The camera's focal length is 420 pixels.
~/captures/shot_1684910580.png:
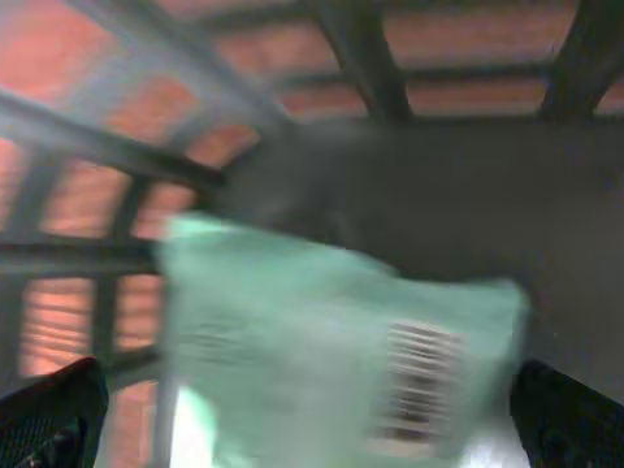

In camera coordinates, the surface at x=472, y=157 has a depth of 134 mm.
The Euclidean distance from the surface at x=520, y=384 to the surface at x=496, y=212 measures 56 mm.
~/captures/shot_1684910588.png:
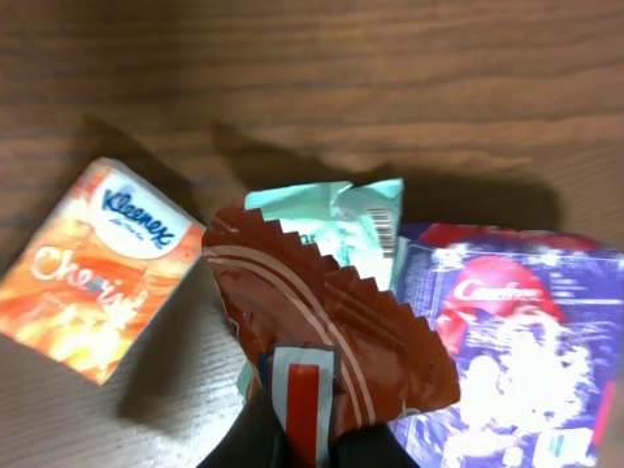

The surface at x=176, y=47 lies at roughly 179 mm from the camera.
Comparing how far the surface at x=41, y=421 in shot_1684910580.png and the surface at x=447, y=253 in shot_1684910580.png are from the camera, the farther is the surface at x=447, y=253 in shot_1684910580.png.
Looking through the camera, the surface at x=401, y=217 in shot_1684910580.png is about 142 mm away.
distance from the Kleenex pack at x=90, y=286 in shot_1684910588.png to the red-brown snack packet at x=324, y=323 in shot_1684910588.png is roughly 113 mm
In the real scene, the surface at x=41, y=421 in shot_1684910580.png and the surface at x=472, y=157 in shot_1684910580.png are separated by 129 mm, point to point.
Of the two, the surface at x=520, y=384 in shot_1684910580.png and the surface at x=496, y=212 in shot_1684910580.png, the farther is the surface at x=496, y=212 in shot_1684910580.png.
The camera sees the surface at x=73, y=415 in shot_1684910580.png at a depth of 85 mm.
